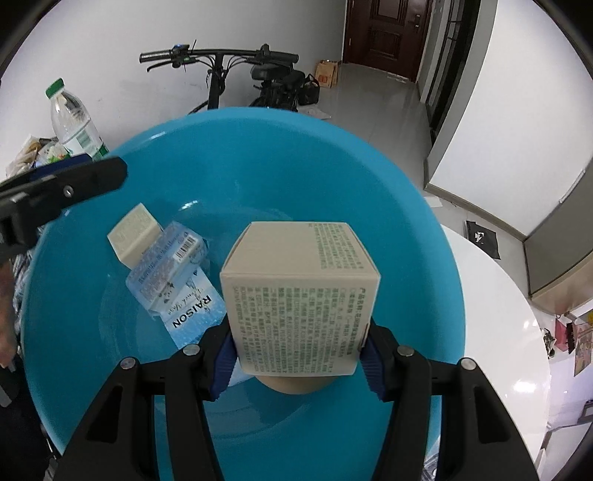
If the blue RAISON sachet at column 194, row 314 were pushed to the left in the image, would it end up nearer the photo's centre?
no
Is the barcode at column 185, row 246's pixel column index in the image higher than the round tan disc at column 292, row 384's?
no
